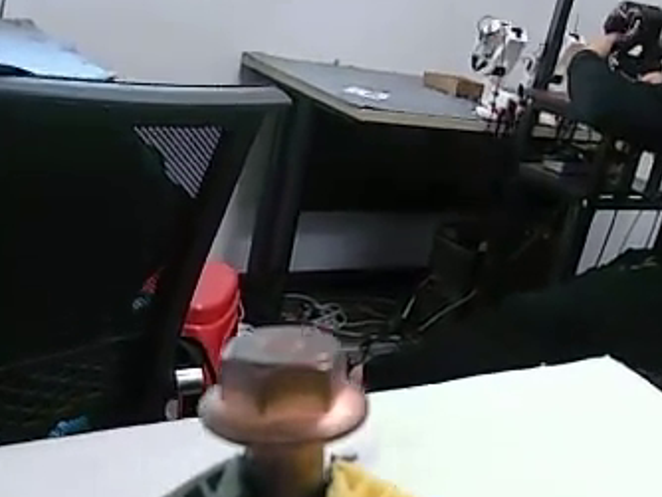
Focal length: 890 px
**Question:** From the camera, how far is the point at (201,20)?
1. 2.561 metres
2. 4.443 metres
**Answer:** 1

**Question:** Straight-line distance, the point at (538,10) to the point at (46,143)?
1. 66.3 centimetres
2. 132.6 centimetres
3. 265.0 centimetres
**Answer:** 3

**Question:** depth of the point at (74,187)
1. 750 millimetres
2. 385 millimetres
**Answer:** 1

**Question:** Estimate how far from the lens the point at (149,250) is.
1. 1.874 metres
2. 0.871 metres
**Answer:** 2

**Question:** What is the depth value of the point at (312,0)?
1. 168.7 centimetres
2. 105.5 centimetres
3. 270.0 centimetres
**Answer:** 3

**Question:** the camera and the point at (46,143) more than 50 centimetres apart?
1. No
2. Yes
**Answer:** 2

